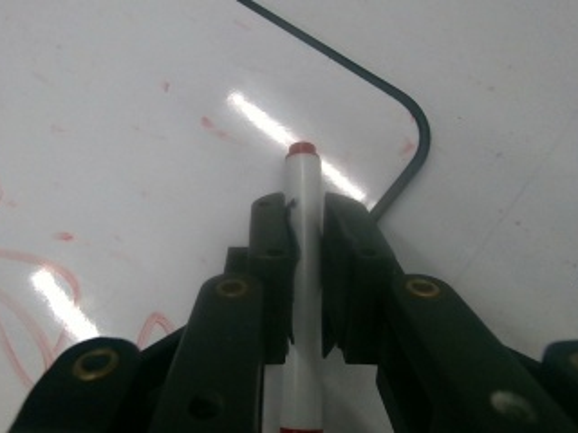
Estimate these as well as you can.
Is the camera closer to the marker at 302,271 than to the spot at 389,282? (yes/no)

no

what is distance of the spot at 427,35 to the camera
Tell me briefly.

Along the camera's viewing axis, the spot at 427,35 is 14.3 centimeters out.

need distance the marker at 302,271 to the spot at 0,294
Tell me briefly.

distance from the marker at 302,271 to the spot at 0,294 is roughly 9.4 centimeters

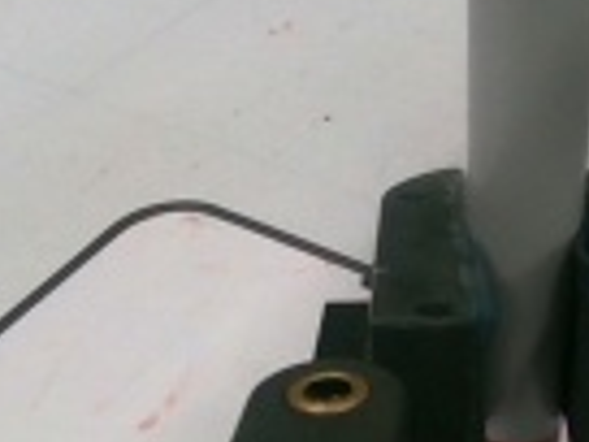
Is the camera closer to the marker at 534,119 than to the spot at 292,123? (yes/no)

yes

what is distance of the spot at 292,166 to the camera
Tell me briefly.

Along the camera's viewing axis, the spot at 292,166 is 27.4 centimeters out.

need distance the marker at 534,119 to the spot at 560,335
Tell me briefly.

distance from the marker at 534,119 to the spot at 560,335 is roughly 2.5 centimeters

